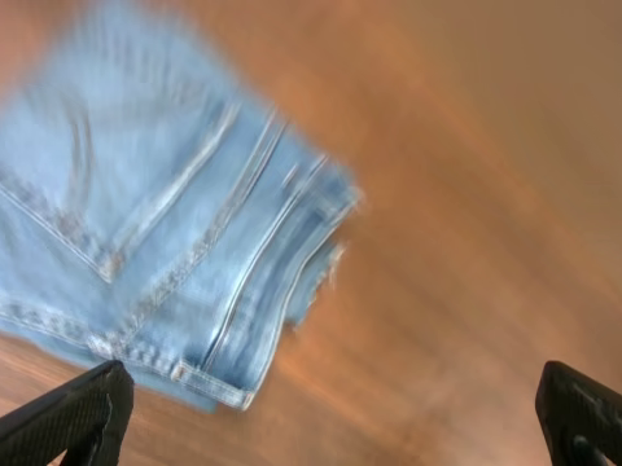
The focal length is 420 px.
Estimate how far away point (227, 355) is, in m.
0.303
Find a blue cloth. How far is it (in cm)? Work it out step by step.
Location: (136, 207)
Endpoints: (52, 352), (226, 69)
Span in pixels = √((226 − 52)² + (352 − 69)²) = 332 px
True span ≈ 25.1 cm
Depth = focal length × true span / span in pixels = 420 × 25.1 / 332 = 31.8 cm
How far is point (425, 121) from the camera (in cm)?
49.3
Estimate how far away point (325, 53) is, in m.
0.434
